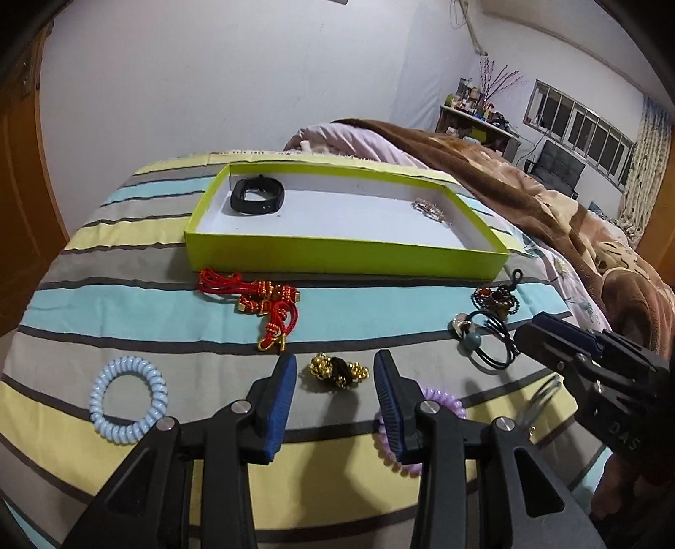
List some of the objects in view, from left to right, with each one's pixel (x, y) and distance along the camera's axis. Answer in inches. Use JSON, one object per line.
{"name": "red braided bracelet", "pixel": [261, 297], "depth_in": 6.3}
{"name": "black smart band", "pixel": [271, 187], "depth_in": 10.2}
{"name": "gold beaded hair tie", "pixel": [344, 374], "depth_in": 5.1}
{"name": "silver hair clip", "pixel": [430, 210], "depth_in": 11.8}
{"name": "purple spiral hair tie", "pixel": [448, 401], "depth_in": 5.1}
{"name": "black cord hair tie", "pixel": [471, 340], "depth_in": 6.4}
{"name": "dark beaded bracelet", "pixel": [500, 301], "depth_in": 7.5}
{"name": "silver hair clip", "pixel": [526, 419], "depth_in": 5.0}

